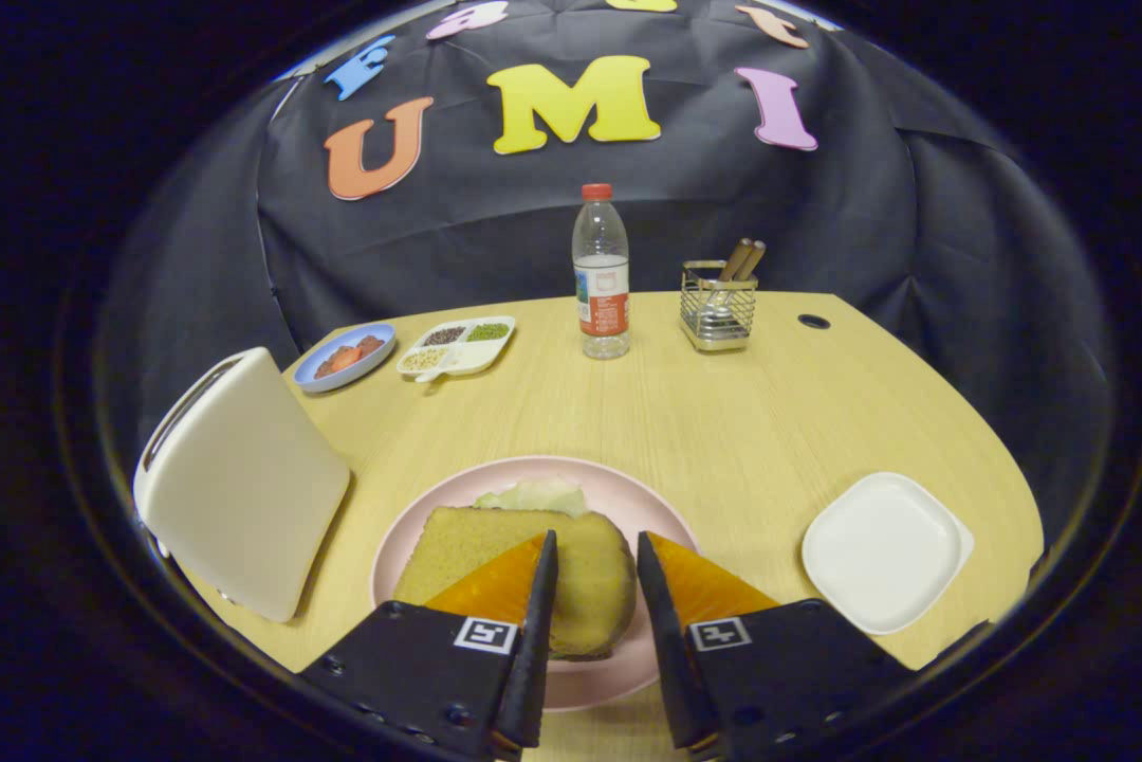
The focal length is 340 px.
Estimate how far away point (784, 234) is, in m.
0.65
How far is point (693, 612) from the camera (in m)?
0.07
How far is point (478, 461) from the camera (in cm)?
28.0
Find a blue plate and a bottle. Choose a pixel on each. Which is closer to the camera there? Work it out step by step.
Blue plate: pixel (371, 331), depth ≈ 51.3 cm
Bottle: pixel (596, 234), depth ≈ 32.2 cm
Depths: 32.2 < 51.3
Answer: bottle
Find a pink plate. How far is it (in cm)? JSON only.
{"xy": [625, 501], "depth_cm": 20.7}
